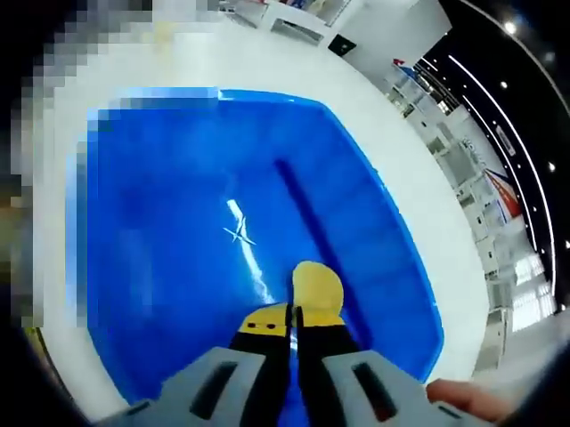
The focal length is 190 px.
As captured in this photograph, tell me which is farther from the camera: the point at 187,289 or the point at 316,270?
the point at 316,270

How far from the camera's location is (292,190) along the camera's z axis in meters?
0.171

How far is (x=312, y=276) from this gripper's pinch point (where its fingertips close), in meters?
0.011

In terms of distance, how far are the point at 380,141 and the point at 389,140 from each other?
6.0 cm

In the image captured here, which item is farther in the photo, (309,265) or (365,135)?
(365,135)

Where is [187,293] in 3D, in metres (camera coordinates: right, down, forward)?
(-0.070, 0.051, 0.100)

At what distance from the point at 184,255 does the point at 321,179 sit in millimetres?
118

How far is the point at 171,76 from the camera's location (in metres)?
0.177

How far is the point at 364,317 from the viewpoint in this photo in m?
0.134

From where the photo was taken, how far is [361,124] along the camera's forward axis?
0.333 metres

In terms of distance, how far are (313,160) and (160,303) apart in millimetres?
157

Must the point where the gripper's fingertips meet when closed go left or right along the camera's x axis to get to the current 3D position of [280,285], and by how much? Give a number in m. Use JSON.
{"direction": "left", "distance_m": 0.022}

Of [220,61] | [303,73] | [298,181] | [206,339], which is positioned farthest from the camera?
[303,73]

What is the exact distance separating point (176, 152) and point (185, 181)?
0.031 meters

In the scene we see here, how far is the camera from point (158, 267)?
0.097 m

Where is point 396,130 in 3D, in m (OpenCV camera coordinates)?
(0.299, -0.247, 0.456)

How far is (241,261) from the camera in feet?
0.415

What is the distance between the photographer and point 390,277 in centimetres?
11.6

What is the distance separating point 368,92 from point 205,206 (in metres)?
0.691

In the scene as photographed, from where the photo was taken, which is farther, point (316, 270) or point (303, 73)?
point (303, 73)

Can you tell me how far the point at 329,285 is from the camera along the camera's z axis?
134 millimetres

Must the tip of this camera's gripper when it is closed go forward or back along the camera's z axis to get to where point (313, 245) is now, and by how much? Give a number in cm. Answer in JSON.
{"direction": "forward", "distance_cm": 2.8}

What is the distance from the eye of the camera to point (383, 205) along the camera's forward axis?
0.114 metres

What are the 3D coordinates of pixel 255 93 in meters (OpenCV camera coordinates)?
(-0.027, -0.082, 0.108)

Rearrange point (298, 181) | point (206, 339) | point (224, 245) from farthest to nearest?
point (298, 181) → point (224, 245) → point (206, 339)

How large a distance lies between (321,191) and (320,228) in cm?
3.1

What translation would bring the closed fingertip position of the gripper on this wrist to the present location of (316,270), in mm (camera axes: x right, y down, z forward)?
(5, -12, 11)
